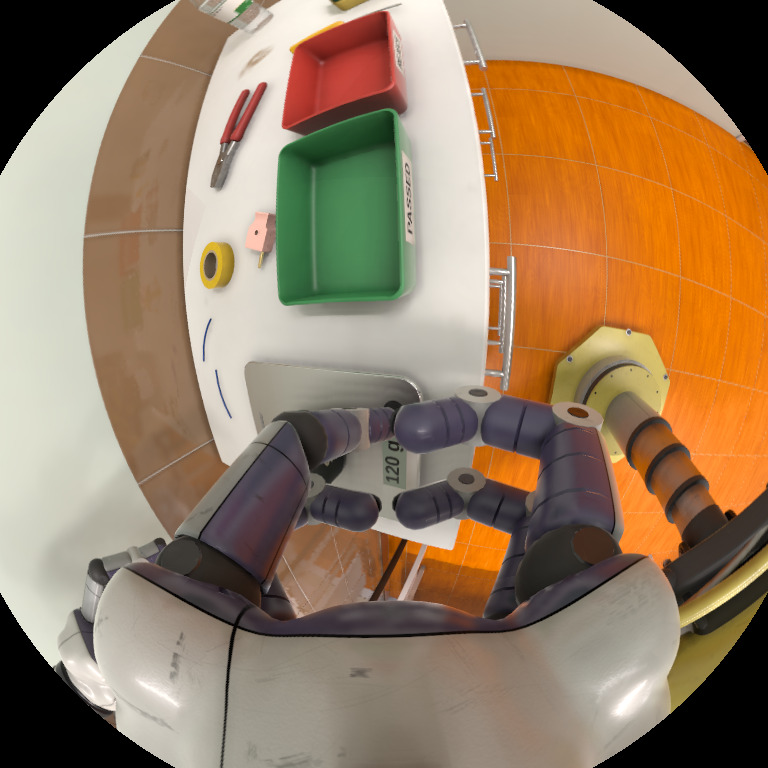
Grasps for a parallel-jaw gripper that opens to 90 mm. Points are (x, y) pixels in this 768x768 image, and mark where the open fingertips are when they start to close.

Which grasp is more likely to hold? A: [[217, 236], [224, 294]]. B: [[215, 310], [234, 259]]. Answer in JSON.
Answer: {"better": "A", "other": "slips"}

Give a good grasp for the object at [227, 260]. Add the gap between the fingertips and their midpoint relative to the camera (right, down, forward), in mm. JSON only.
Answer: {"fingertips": [[219, 295], [222, 235]], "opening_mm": 82, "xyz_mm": [-214, -155, 273]}

